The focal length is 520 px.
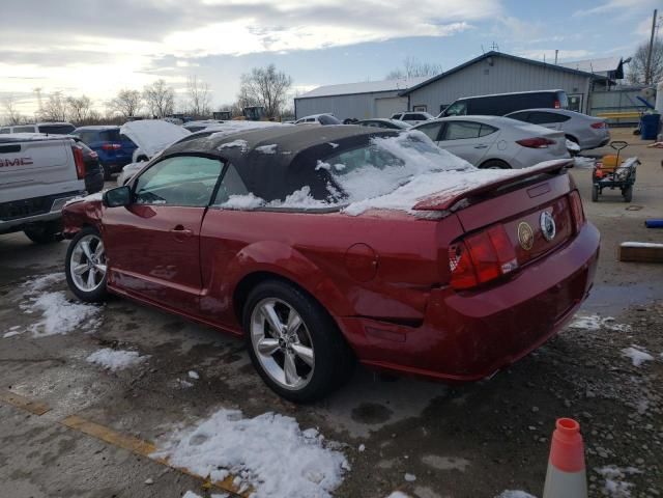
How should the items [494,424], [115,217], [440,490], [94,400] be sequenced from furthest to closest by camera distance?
[115,217] > [94,400] > [494,424] > [440,490]

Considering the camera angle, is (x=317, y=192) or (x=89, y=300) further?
(x=89, y=300)

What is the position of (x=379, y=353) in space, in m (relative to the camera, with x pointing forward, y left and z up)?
(2.52, -0.23, -0.51)

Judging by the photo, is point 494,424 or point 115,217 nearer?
point 494,424

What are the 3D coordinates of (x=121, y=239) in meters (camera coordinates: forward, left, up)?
(4.09, 1.65, 0.08)

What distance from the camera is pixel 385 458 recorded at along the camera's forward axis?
249 centimetres

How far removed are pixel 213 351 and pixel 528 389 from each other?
2.13 metres

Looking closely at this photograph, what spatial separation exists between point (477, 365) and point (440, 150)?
6.86 feet

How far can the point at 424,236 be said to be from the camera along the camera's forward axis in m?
2.29

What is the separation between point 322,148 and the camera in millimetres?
3166

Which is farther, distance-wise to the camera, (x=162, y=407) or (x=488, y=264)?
(x=162, y=407)

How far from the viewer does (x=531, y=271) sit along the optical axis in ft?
8.21

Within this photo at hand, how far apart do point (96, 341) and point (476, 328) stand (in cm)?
307

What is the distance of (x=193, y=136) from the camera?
4.16m

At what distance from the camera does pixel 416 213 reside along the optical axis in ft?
7.77

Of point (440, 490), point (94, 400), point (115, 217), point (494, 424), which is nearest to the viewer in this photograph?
point (440, 490)

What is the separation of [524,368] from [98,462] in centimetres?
244

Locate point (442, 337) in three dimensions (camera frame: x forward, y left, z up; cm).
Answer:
(228, -49, -39)

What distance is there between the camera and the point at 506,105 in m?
18.0

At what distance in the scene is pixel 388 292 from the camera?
240 centimetres

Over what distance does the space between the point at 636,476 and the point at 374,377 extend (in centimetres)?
145

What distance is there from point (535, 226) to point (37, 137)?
21.2 feet

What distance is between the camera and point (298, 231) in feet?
9.02
